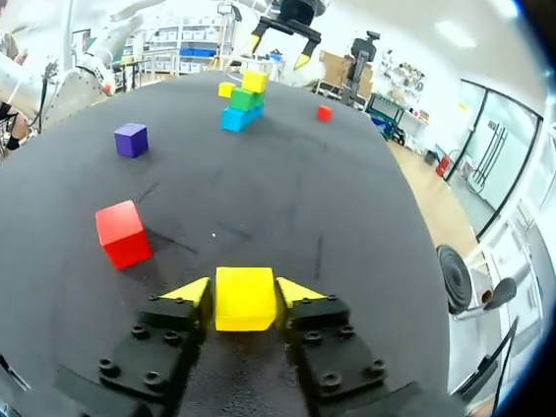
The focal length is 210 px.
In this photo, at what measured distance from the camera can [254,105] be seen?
0.996 ft

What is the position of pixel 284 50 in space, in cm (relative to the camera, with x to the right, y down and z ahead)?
(25.3, -310.4, 324.5)

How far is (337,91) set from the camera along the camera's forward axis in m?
3.290

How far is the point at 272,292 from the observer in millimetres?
100

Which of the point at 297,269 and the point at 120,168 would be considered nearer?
the point at 297,269

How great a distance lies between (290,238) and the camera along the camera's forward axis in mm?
173

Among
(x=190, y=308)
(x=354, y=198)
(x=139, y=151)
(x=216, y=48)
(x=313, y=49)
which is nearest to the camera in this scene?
(x=190, y=308)

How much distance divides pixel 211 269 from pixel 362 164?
300 mm

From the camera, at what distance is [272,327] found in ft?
0.377

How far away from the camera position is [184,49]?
3385mm

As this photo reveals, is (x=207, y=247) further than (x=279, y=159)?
No

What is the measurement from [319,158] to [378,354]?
10.15 inches

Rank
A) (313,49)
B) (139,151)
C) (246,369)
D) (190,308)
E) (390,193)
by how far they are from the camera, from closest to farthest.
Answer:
(190,308) → (246,369) → (139,151) → (390,193) → (313,49)

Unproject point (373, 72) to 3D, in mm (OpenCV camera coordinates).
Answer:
(2075, -2744, 3275)

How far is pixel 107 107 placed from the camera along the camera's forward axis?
10.92 inches

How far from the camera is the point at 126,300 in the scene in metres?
0.095

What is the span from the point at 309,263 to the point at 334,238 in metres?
0.041

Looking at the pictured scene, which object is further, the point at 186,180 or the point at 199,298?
the point at 186,180

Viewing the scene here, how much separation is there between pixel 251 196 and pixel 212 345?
0.136 m

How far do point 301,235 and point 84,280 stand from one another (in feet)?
0.580

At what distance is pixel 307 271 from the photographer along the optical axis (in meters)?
0.154

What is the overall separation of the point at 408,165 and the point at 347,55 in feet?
7.800

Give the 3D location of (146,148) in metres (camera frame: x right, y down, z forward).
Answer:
(-0.155, -0.073, 0.204)
